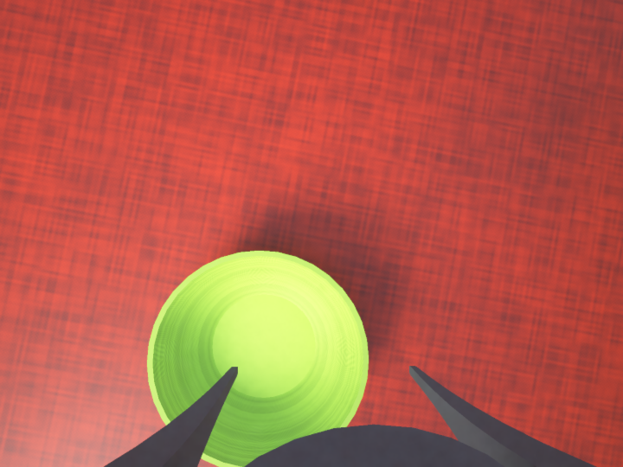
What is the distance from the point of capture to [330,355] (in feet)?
0.726

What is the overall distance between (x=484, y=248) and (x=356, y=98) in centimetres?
13.3

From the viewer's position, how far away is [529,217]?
0.239m

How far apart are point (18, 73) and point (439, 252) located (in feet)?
0.985

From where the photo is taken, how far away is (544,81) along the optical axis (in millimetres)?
242

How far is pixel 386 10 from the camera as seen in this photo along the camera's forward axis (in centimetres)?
24.0

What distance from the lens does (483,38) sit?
241 mm

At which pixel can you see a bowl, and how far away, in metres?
(271, 346), 0.227 metres

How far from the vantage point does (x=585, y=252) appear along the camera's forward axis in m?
0.240

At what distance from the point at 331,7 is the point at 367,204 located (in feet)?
0.445

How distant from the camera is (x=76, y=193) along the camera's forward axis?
0.229m

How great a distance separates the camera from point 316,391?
8.68 inches

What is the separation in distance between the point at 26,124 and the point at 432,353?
12.01 inches

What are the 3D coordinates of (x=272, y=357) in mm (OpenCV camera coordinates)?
(-25, 80, 227)

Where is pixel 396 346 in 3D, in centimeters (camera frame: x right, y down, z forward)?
(5.6, 7.5, 23.4)
